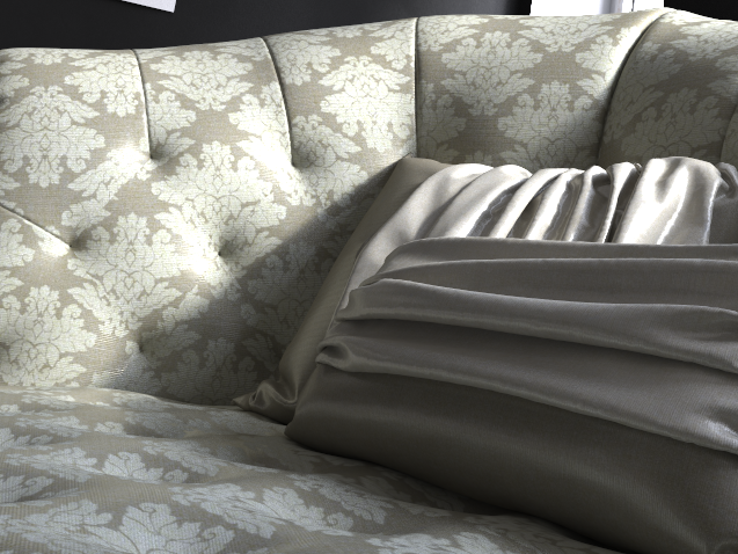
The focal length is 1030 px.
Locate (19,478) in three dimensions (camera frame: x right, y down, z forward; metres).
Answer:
(-0.23, 0.13, 0.67)

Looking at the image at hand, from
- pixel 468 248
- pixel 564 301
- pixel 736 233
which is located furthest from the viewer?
pixel 736 233

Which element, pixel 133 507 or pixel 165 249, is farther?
pixel 165 249

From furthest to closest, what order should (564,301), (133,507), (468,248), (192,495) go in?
(468,248), (564,301), (192,495), (133,507)

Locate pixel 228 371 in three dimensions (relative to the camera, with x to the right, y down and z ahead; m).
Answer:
(-0.20, 0.13, 1.46)

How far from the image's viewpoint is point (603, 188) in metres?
1.24

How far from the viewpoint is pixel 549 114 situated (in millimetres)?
1504

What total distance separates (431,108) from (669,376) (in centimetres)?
94

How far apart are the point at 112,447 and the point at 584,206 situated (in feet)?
2.08

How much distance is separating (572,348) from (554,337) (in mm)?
15

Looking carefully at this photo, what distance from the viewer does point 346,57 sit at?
1.61 meters

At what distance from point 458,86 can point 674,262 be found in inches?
33.0

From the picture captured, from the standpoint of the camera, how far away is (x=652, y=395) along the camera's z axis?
2.28 feet

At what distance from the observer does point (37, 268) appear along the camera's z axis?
1.40m

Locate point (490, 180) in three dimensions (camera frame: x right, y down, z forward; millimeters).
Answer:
(151, -121, 1298)

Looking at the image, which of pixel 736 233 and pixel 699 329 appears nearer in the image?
pixel 699 329

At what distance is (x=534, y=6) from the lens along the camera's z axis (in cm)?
364

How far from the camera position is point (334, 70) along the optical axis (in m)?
1.59

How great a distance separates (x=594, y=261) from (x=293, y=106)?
2.70 feet

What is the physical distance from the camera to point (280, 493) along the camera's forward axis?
733 millimetres

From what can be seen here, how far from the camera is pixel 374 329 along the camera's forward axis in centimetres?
95

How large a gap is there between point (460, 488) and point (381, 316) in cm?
17

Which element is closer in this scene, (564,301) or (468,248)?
(564,301)
